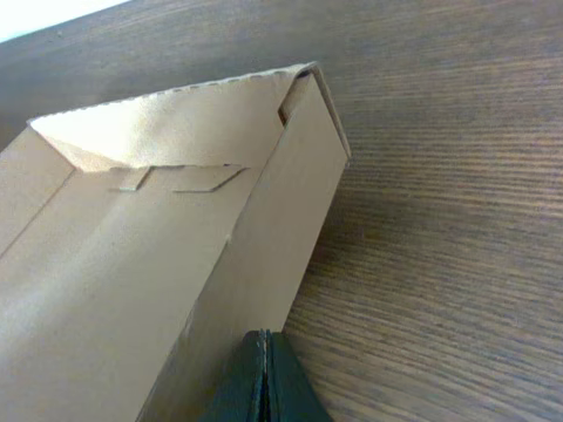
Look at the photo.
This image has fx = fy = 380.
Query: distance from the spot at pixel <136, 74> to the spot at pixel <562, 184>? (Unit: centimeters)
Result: 28.5
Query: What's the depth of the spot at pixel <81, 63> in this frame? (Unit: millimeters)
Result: 350
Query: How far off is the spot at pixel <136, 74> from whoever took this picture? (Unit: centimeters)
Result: 29.7
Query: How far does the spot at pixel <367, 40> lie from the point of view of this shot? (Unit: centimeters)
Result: 19.3
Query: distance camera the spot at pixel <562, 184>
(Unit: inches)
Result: 5.5
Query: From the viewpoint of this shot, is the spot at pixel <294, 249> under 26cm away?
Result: yes
